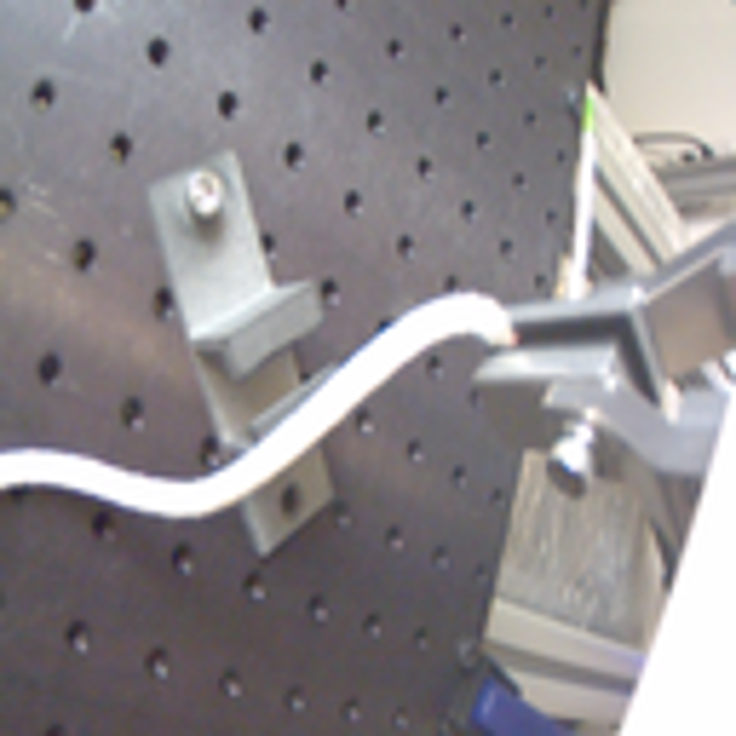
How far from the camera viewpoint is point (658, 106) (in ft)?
4.09

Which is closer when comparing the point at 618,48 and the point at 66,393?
the point at 66,393

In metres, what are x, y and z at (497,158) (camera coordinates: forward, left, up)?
(0.239, -0.051, 0.066)

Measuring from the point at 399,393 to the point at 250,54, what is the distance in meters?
0.10

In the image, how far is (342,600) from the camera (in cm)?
19.6

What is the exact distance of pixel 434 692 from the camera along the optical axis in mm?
223

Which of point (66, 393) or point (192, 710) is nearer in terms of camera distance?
point (66, 393)

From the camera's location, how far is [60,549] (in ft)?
0.47

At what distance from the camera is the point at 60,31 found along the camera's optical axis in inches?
5.42

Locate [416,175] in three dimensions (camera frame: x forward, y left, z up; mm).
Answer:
(213, -16, 53)

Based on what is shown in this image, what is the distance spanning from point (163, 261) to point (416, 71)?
0.361 ft

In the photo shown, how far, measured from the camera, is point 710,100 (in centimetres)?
114.8

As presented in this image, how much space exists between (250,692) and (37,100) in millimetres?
145

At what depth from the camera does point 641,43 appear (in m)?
1.32

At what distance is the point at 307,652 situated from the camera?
0.19 m

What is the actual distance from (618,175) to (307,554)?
9.72 inches

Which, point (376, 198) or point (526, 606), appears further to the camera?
point (526, 606)
